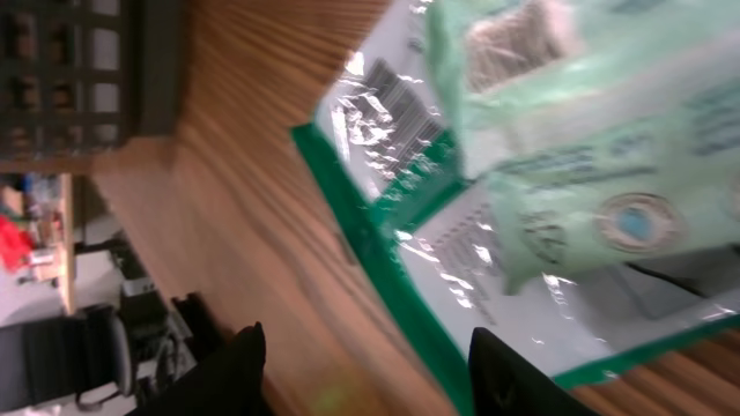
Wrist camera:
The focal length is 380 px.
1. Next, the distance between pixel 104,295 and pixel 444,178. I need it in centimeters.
247.0
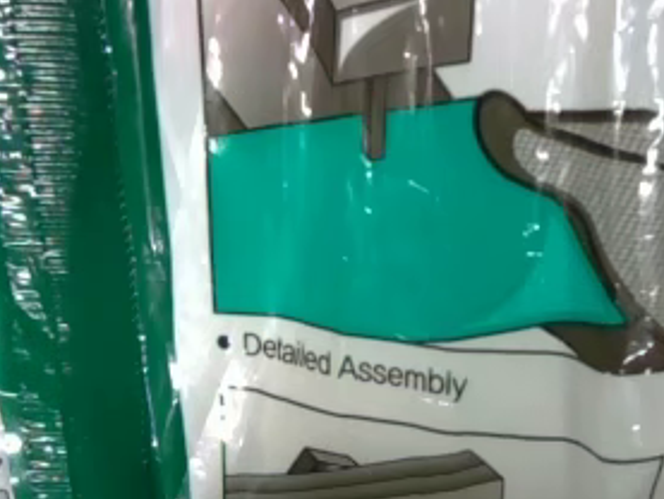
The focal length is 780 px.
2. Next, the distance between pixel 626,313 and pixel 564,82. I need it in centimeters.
2.3
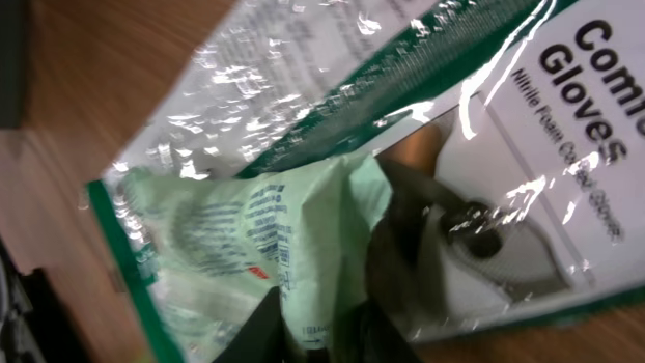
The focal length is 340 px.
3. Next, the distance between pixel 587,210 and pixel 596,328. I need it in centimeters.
3.2
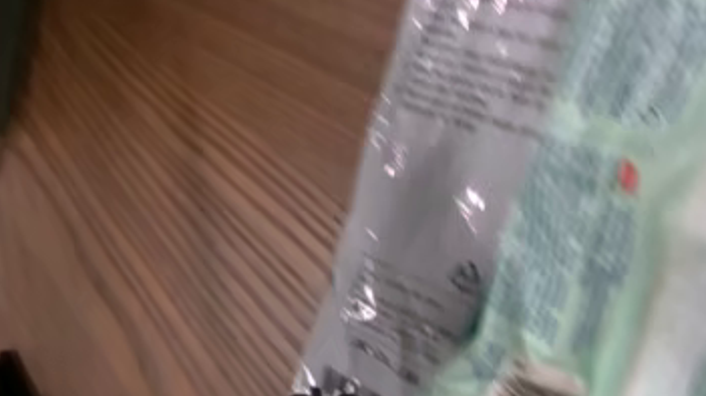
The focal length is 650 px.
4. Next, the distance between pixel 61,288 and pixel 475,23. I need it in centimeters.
28.7
